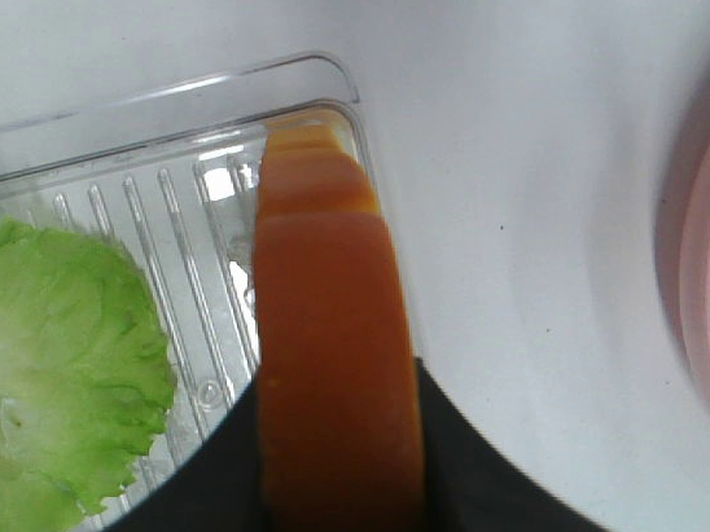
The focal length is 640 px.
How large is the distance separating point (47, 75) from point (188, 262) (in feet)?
0.232

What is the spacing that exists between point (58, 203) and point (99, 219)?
0.013 meters

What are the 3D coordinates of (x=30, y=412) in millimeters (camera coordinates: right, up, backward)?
(-99, -44, -196)

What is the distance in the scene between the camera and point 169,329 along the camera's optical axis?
0.212 meters

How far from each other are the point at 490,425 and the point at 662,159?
0.349 ft

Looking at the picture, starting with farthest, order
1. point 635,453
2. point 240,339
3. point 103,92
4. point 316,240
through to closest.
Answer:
point 635,453
point 240,339
point 103,92
point 316,240

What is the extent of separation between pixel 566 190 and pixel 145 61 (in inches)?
5.50

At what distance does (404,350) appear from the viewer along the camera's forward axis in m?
0.077

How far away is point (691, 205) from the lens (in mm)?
201

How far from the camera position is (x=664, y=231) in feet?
0.712

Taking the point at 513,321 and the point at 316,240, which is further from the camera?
the point at 513,321

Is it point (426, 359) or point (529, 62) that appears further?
point (426, 359)

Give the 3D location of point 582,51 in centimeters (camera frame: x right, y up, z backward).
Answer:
(7.1, 6.7, -20.1)

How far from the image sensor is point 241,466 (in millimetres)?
81

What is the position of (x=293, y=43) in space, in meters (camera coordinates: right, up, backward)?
(-0.019, 0.069, -0.194)

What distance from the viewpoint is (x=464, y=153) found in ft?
0.675

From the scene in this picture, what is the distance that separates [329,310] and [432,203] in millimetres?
139

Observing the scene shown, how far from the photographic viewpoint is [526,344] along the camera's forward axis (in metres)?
0.224

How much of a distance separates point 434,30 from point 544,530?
16.2 cm

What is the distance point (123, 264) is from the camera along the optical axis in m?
0.201

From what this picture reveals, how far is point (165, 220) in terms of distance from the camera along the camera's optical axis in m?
0.204

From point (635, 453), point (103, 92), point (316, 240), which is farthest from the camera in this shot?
point (635, 453)
